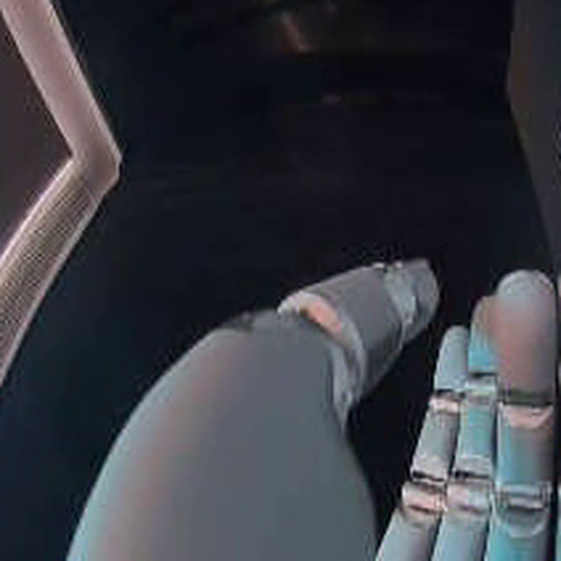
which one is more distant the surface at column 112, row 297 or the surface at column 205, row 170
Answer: I think the surface at column 205, row 170.
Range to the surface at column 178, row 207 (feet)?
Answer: Depth: 4ft.
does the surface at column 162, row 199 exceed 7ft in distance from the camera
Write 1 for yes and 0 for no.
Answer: 0
